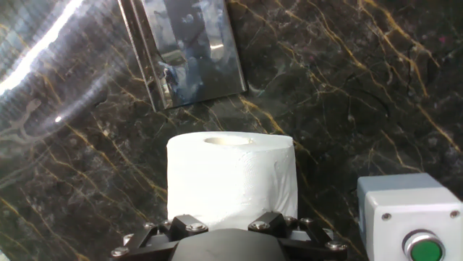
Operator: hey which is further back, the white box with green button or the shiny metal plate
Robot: The shiny metal plate, by depth.
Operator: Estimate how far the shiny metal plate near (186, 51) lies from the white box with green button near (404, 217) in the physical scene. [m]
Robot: Just about 0.251 m.
